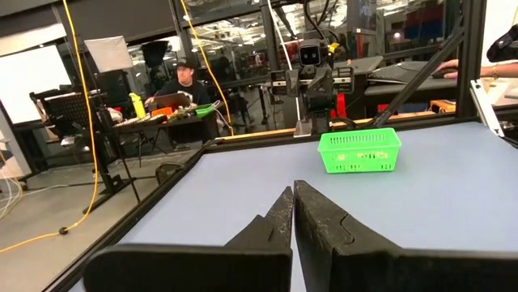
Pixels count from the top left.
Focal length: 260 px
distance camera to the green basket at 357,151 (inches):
19.6
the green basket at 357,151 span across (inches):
5.5
